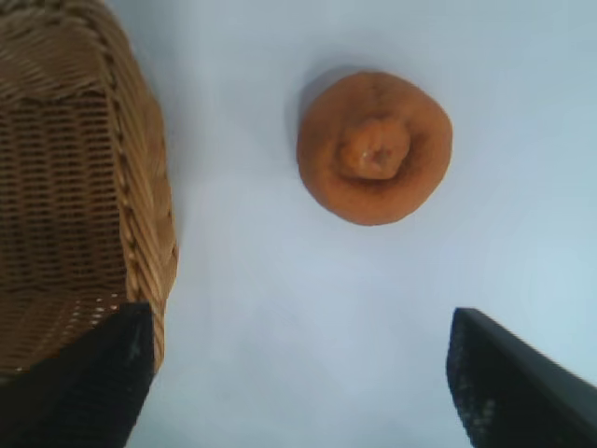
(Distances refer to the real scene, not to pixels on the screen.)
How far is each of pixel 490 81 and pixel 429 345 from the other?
16.3 centimetres

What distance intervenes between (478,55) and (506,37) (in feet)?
0.058

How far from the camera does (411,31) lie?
28.1 cm

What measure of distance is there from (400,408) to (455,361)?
0.208 metres

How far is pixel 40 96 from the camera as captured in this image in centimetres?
29.9

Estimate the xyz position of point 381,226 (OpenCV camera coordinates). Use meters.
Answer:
(0.049, 0.008, 0.295)

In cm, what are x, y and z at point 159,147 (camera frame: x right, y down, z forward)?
(-8.2, -3.8, 27.6)

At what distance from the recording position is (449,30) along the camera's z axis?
27.9 centimetres

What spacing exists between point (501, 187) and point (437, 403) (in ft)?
0.458

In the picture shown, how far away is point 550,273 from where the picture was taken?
0.287 metres

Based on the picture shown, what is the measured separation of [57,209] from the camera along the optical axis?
0.311 metres

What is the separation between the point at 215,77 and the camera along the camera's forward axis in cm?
29.5

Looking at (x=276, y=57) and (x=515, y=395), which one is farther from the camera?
(x=276, y=57)

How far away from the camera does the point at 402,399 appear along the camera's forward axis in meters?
0.304

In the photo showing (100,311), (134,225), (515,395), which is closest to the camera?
(515,395)

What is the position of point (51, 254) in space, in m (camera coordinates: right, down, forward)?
(-0.164, 0.027, 0.316)

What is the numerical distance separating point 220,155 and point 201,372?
14.3cm

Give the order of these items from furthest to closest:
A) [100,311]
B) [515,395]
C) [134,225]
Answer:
[100,311], [134,225], [515,395]

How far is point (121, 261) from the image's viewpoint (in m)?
0.311

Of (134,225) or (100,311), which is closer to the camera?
(134,225)

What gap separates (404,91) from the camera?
9.93 inches

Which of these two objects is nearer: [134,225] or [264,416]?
[134,225]

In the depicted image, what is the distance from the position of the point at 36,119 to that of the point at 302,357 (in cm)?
22.8
